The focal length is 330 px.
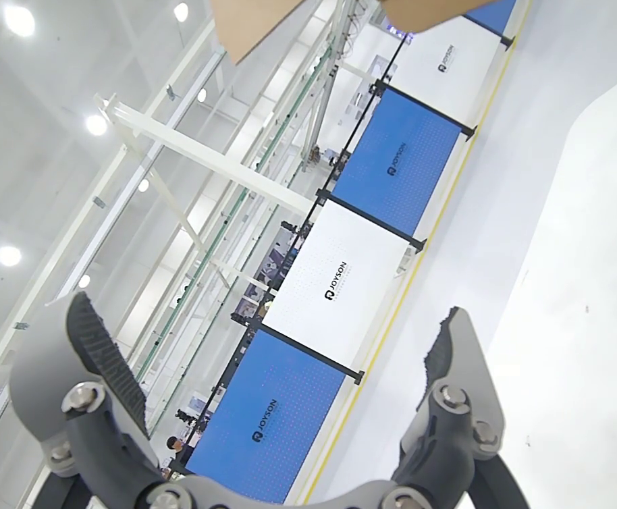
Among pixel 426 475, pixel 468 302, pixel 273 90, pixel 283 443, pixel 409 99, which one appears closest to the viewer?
pixel 426 475

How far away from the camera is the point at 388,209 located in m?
3.275

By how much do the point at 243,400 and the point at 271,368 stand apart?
36.5cm

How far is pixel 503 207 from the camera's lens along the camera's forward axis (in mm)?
2190

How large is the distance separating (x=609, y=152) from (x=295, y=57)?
264.60 inches

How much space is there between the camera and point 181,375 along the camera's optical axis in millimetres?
5548

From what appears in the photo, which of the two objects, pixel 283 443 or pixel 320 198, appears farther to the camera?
pixel 320 198

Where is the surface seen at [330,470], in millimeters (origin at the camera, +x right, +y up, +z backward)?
(178, -1648, -2289)

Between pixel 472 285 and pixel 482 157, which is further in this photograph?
pixel 482 157

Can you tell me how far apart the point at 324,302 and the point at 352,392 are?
0.833m

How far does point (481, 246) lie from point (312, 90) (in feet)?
16.699

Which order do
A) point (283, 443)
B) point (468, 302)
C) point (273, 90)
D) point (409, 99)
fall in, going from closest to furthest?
point (468, 302), point (283, 443), point (409, 99), point (273, 90)

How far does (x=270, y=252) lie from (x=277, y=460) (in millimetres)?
3720

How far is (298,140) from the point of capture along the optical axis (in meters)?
6.115

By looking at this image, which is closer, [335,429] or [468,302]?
[468,302]

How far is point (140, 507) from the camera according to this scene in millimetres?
54

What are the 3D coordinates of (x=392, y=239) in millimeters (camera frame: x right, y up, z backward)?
(799, 138, -3194)

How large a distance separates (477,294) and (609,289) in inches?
64.99

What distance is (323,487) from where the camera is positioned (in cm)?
222.6

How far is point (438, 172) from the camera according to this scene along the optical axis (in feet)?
11.146

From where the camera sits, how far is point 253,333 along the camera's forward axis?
2.867 meters

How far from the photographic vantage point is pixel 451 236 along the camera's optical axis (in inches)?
105.62

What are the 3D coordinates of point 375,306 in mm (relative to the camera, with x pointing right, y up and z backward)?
(619, -478, -3002)
